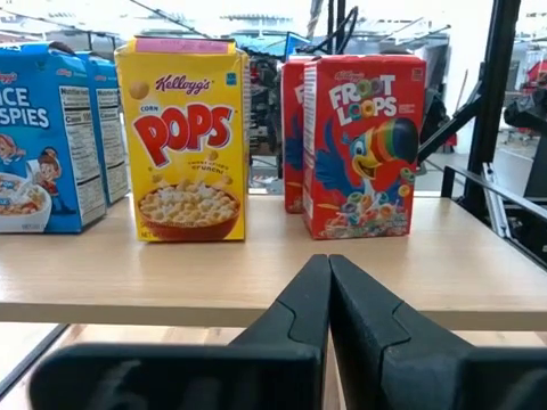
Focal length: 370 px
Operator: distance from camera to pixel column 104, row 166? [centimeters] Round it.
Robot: Maybe 32 cm.
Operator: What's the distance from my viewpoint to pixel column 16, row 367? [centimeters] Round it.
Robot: Looks like 35 cm.
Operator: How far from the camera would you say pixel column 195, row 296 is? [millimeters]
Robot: 198 mm from the camera.
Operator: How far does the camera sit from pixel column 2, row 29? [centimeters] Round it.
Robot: 470 cm from the camera.
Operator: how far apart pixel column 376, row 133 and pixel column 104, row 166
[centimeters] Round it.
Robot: ~23 cm
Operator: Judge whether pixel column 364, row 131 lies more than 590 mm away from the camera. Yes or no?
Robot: no
